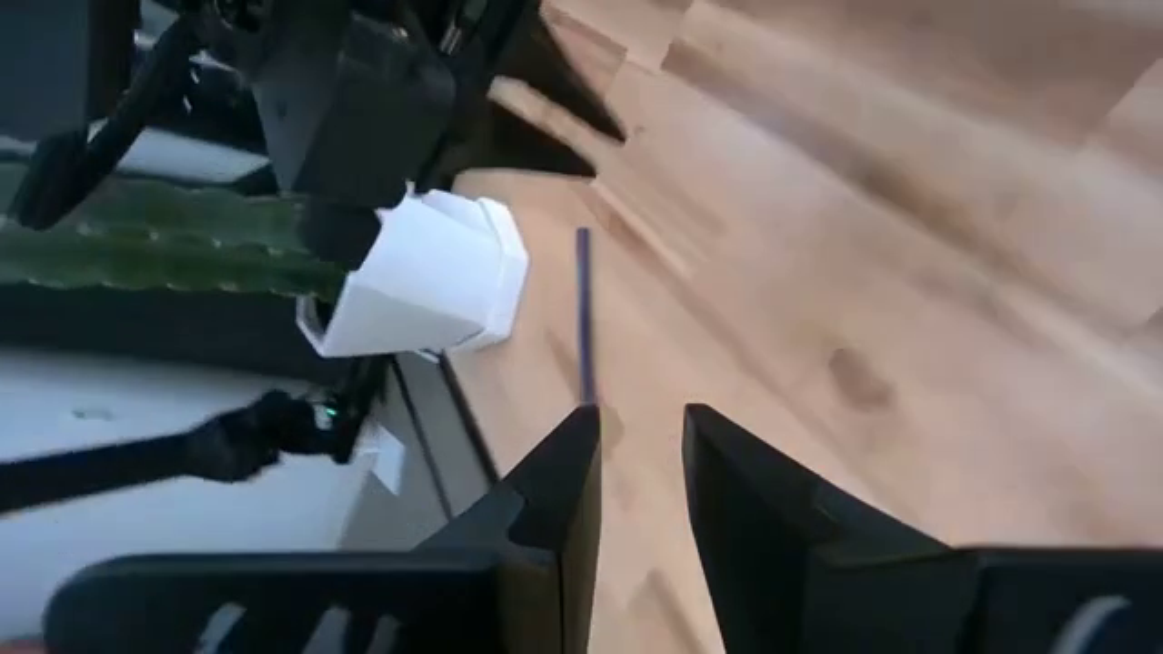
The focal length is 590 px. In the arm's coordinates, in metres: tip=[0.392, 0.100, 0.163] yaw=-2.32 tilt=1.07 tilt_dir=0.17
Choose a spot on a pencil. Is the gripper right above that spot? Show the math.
Pencil: at (587, 318)
Where the gripper would land: (1021, 438)
Offset right in the image ≈ -0.241 m
Offset up in the image ≈ 0.083 m
Image right, in the arm's axes = (cos(yaw), sin(yaw)) = (cos(-2.32), sin(-2.32)) = (-0.681, -0.732)
Image up, in the arm's axes = (-sin(yaw), cos(yaw)) = (0.732, -0.681)
Move = offset right · image right + offset up · image up = -0.241 · (-0.681, -0.732) + 0.083 · (0.732, -0.681) = (0.225, 0.120) m
New position = tip + move = (0.392, 0.100) + (0.225, 0.120) = (0.617, 0.220) m
Length of the move = √(0.225² + 0.120²) = 0.255 m
Lined up (within 0.02 m)? 0.255 ≥ 0.02, so no
